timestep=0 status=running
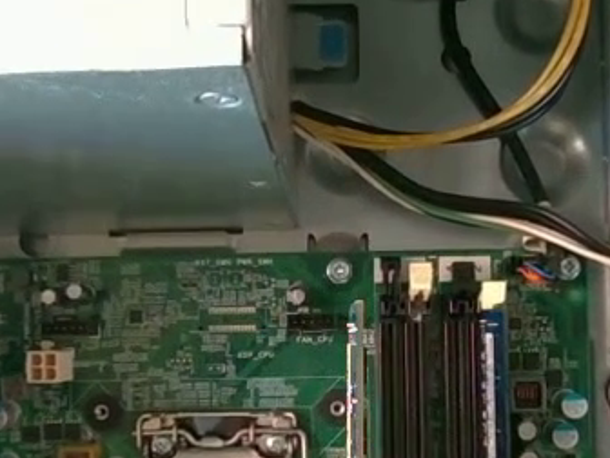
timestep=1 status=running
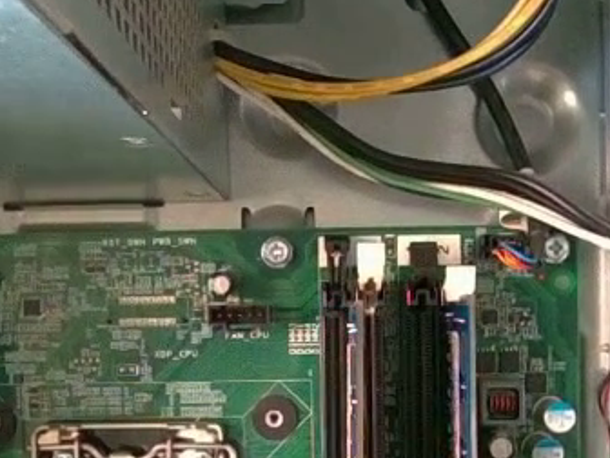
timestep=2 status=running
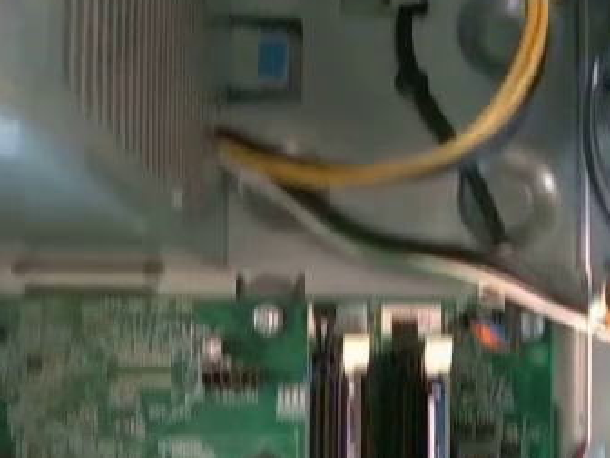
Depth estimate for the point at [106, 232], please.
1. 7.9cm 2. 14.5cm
2. 14.5cm

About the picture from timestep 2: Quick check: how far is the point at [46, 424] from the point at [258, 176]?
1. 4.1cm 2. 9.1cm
2. 9.1cm

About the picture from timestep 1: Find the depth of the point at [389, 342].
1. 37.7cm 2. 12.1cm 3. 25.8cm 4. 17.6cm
4. 17.6cm

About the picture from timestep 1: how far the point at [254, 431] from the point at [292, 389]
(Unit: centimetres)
1.5cm

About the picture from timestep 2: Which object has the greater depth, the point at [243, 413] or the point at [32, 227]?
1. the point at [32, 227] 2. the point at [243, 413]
2. the point at [243, 413]

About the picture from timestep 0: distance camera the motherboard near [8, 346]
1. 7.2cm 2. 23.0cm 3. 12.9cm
2. 23.0cm

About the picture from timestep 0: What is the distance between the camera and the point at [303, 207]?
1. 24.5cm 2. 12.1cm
1. 24.5cm

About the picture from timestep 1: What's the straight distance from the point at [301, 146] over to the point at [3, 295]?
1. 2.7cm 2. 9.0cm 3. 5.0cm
2. 9.0cm

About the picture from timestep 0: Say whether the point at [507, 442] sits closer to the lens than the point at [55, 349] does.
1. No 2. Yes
2. Yes

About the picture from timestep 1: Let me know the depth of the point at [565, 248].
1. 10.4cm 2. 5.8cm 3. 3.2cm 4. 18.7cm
4. 18.7cm

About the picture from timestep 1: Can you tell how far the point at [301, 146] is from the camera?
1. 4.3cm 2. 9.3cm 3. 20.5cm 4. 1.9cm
3. 20.5cm

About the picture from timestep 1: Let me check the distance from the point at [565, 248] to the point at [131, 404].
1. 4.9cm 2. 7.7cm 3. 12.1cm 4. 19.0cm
3. 12.1cm

